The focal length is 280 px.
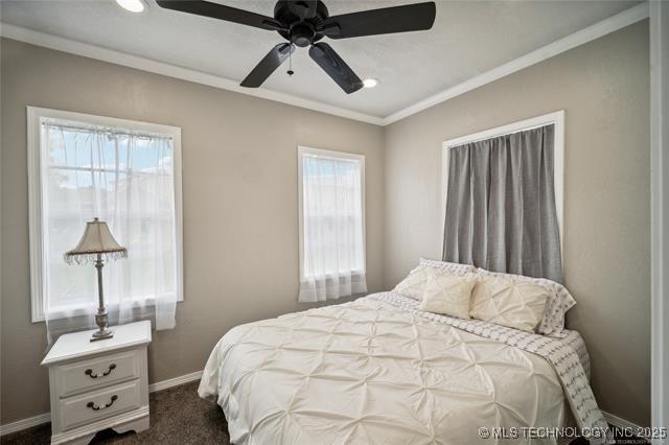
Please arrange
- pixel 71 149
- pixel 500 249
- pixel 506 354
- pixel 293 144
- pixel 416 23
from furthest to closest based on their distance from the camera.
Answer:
pixel 293 144
pixel 500 249
pixel 71 149
pixel 506 354
pixel 416 23

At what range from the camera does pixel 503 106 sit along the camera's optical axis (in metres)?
2.60

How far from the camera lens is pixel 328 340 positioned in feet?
6.24

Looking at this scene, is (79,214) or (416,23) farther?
(79,214)

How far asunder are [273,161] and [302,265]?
1201 mm

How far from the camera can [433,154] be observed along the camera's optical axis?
326 centimetres

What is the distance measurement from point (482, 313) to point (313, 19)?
7.60ft

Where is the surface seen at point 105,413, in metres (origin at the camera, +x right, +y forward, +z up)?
(-1.54, 1.89, -1.28)

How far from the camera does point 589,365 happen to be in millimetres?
2039

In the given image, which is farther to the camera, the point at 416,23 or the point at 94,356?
the point at 94,356

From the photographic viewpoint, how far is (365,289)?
3.65 metres

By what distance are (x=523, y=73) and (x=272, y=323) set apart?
9.77ft

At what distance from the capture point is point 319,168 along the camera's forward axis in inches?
132

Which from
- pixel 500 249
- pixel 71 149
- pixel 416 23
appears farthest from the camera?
pixel 500 249

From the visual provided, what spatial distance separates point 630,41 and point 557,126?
0.61 metres

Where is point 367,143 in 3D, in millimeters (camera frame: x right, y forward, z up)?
(440, 3771, 1055)

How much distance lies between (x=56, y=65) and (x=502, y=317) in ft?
12.5

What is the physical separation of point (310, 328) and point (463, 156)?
2.27 metres

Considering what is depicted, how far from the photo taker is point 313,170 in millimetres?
3312

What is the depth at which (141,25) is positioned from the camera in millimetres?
1968

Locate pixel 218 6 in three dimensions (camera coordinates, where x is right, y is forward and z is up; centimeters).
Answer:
(-52, 127, 97)

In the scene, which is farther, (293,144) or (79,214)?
(293,144)

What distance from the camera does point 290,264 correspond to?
3150mm
